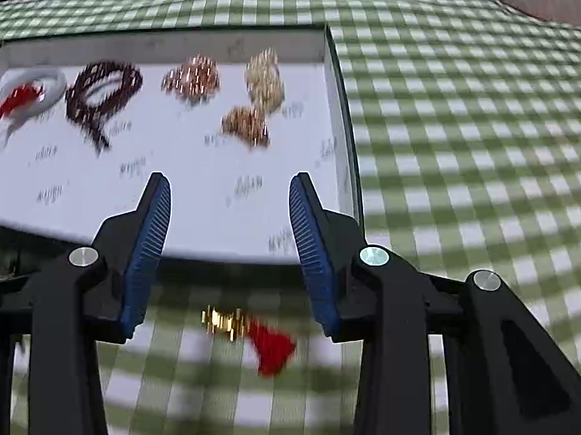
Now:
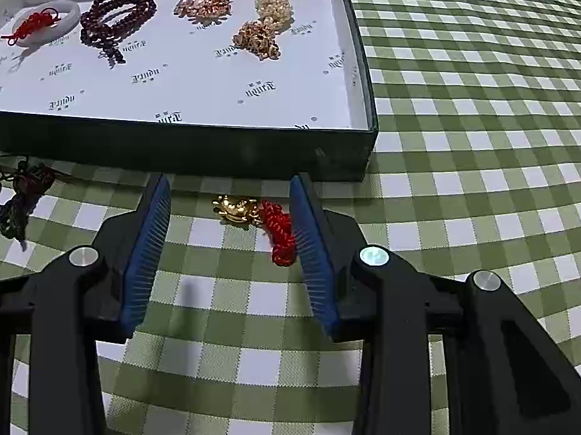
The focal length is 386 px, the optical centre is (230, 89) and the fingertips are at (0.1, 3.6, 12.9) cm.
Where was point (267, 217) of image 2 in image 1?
[253, 334]
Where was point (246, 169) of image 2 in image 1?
[233, 280]
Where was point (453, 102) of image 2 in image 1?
[435, 159]
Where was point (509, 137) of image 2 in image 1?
[488, 191]
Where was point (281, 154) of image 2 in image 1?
[267, 270]
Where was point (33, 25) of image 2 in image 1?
[18, 101]
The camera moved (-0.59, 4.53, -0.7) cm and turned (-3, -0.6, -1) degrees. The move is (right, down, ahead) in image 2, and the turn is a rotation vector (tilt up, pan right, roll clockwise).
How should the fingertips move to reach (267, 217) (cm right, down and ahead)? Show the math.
Same point in image 1: (253, 334)
Lens distortion: too large to triangulate
Depth by eye ≈ 15.6 cm
Right of the camera ≈ 1.6 cm
Down from the camera ≈ 5.4 cm
Offset = (right, down, depth) - fingertips = (1.6, 5.4, 15.6) - (0.1, 3.6, 12.9) = (1.5, 1.8, 2.7) cm
Between the fingers? no
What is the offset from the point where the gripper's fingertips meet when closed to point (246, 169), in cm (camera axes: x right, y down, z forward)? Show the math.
Same point in image 1: (233, 280)
Lens distortion: too large to triangulate
Depth by eye ≈ 17.6 cm
Right of the camera = (x - centre x) × depth / focal length = (246 - 230) × 17.6 / 386 = 0.7 cm
Down from the camera = (y - centre y) × depth / focal length = (169 - 89) × 17.6 / 386 = 3.6 cm
Offset = (right, down, depth) - fingertips = (0.7, 3.6, 17.6) - (0.1, 3.6, 12.9) = (0.6, 0.0, 4.7) cm
Between the fingers? no
